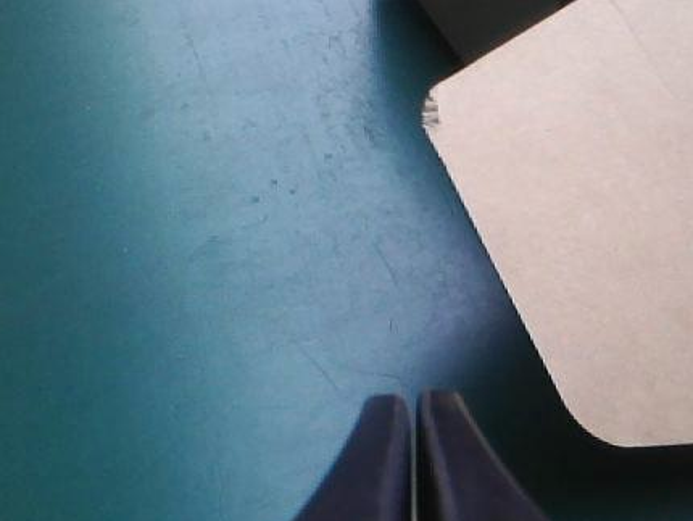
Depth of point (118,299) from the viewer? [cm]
About 30 cm from the camera.
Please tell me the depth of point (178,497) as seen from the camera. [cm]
Looks like 26 cm.
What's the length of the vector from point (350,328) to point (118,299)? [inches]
The distance is about 3 in.
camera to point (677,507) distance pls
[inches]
Around 10 in.
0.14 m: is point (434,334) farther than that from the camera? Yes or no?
yes
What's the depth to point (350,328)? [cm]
That's 30 cm.
